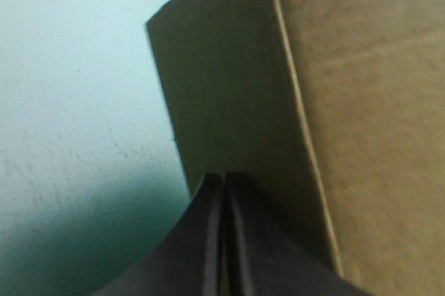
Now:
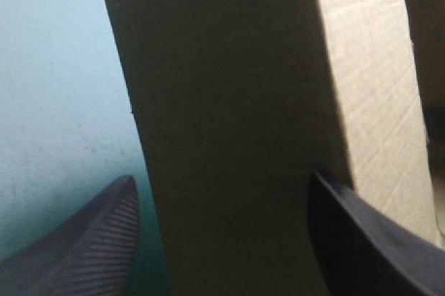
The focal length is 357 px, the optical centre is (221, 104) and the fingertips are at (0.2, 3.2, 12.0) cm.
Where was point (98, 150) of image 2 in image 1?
[130, 155]
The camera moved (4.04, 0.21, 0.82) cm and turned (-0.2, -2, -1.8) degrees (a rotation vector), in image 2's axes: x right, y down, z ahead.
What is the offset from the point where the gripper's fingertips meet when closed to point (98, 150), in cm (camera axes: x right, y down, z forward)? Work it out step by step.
In image 1: (130, 155)
Lens distortion: small
Corrected for the turn = (130, 155) rotated by (0.2, 2, 1.8) degrees = (142, 151)
Parallax in x = 142 - 98 = 44 px
Pixels from centre = 142 - 221 = -79 px
Depth = (focal length * move right - pixels from centre * move ahead) / parallax = (357 * 4.04 - (-79) * 0.82) / 44 = (1442.28 - (-64.78)) / 44 = 1507.06 / 44 = 34.3 cm
Right of the camera ~ -11.7 cm
Down from the camera ~ 4.3 cm
Offset = (right, down, depth) - fingertips = (-11.7, 4.3, 34.3) - (0.2, 3.2, 12.0) = (-11.9, 1.1, 22.3) cm
Between the fingers? no
